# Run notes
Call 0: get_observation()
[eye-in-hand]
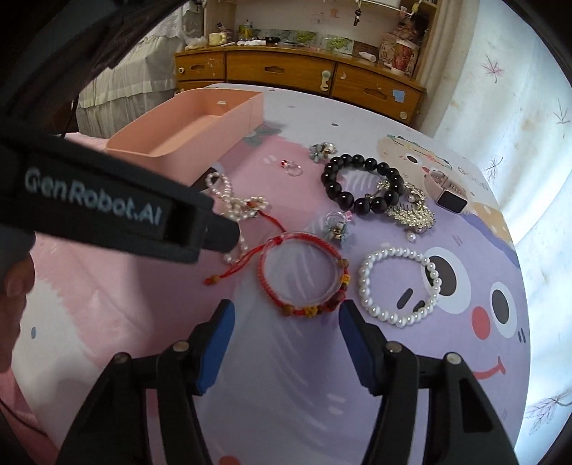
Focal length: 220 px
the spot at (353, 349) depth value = 9.0 centimetres.
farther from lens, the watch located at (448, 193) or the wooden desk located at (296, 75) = The wooden desk.
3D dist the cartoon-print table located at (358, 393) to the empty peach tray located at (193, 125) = 35.5 centimetres.
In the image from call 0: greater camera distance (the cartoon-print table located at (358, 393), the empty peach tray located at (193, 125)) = The empty peach tray.
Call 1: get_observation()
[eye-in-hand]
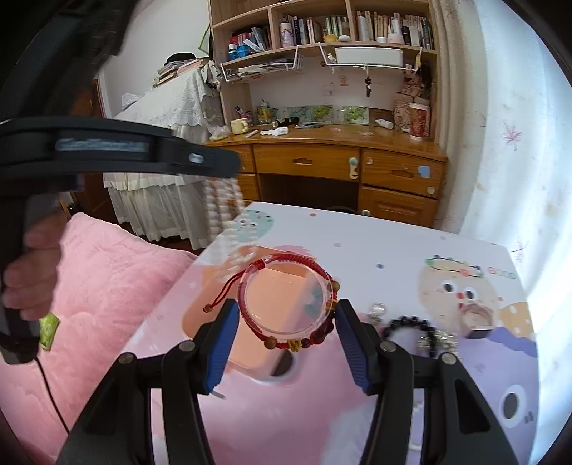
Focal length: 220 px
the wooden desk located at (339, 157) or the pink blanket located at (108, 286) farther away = The wooden desk.
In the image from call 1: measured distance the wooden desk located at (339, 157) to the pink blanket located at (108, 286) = 98.6 centimetres.
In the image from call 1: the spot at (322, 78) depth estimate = 102.1 centimetres.
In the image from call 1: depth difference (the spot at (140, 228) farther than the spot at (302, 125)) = 66.6 centimetres.
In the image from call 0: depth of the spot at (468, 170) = 30.1 centimetres.
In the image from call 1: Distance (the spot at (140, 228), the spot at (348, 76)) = 202.2 centimetres.
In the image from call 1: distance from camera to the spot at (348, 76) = 95.2 centimetres.
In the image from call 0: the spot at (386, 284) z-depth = 15.1 centimetres.
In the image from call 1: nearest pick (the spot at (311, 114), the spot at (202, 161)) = The spot at (202, 161).
